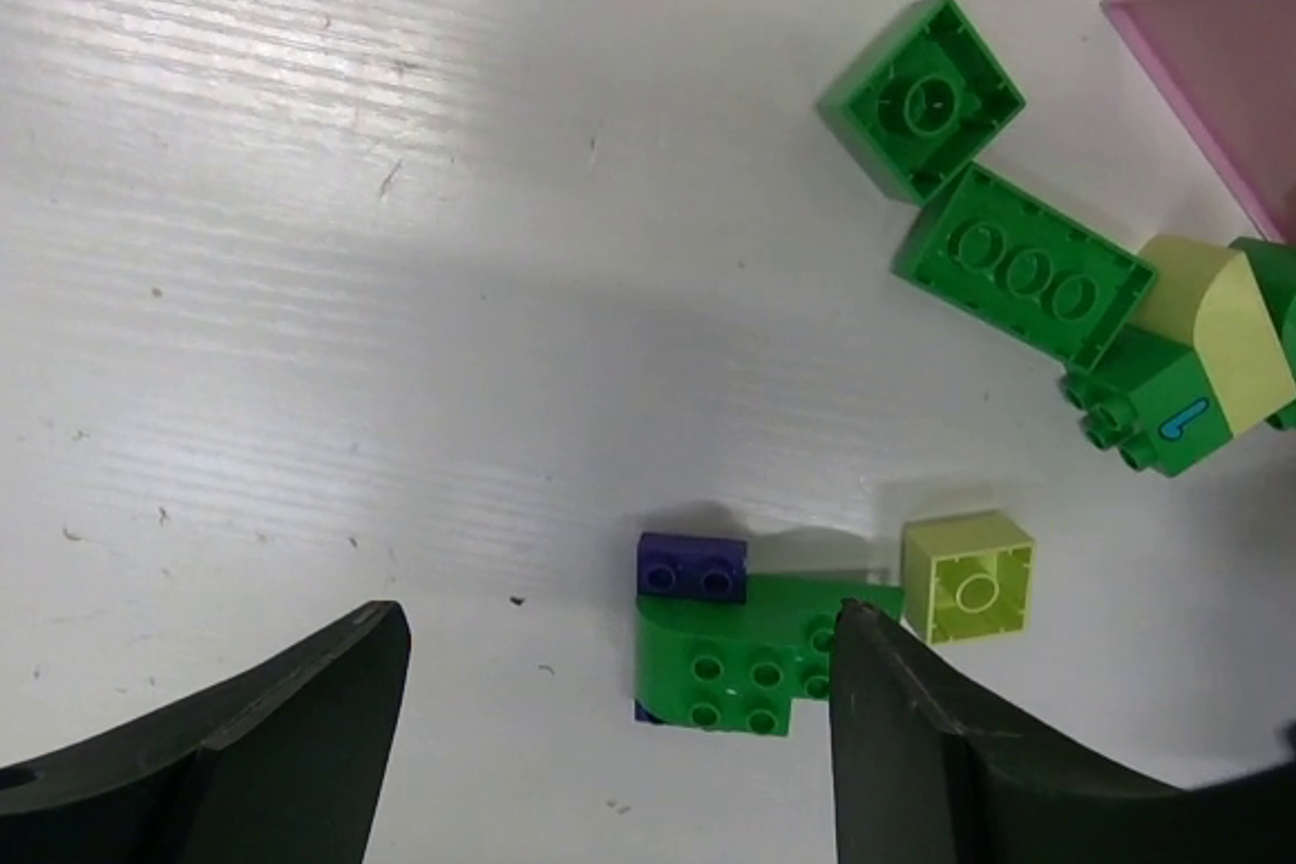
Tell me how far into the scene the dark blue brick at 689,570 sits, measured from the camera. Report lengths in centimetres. The dark blue brick at 689,570 sits about 25.2 cm away.
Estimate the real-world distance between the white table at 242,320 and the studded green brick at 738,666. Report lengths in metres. ~0.158 m
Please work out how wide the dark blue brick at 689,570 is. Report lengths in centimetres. Just about 1.8 cm.
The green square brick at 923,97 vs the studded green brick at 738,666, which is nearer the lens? That's the green square brick.
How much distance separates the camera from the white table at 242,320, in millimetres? That's 222 mm.
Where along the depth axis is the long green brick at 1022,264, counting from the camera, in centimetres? I'd estimate 23.1 cm.
